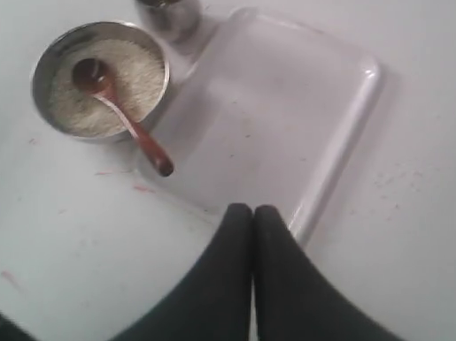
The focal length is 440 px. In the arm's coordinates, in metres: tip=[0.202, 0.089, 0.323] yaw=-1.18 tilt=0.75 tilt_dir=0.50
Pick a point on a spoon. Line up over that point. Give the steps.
Spoon: pixel (136, 132)
Spot straight below the gripper: (278, 286)
Offset right in the picture ≈ -0.136 m
Offset up in the picture ≈ 0.137 m
Picture right, in the arm's axes = (cos(yaw), sin(yaw)) = (cos(-1.18), sin(-1.18)) = (0.381, -0.925)
Picture up, in the arm's axes = (-sin(yaw), cos(yaw)) = (0.925, 0.381)
Move = offset right × picture right + offset up × picture up = -0.136 × (0.381, -0.925) + 0.137 × (0.925, 0.381) = (0.075, 0.178) m
Goal = tip + move = (0.202, 0.089) + (0.075, 0.178) = (0.277, 0.267) m
Distance to move = √(0.075² + 0.178²) = 0.193 m
Lined up to begin with (within 0.02 m)? 0.193 ≥ 0.02, so no
